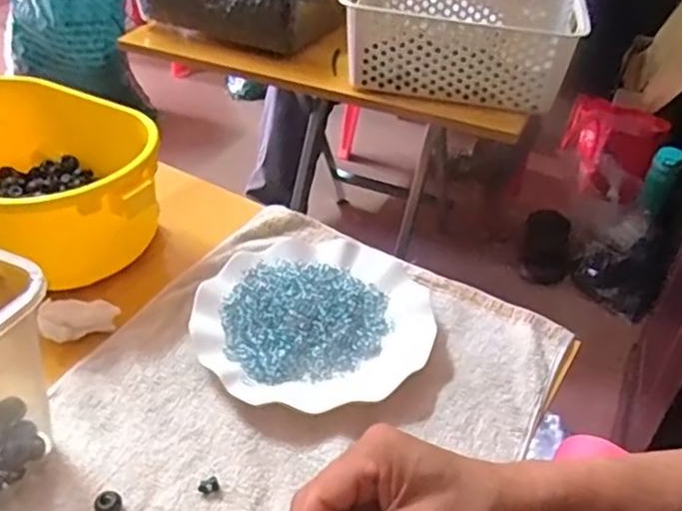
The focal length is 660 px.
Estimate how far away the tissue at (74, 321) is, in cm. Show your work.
Edges: (37, 321), (117, 321)
Actual size ≈ 6.2 cm
Size in the image = 117 − 37 = 80 px
Depth = focal length × actual size ÷ size in the image = 660 × 6.2 ÷ 80 = 51.1 cm
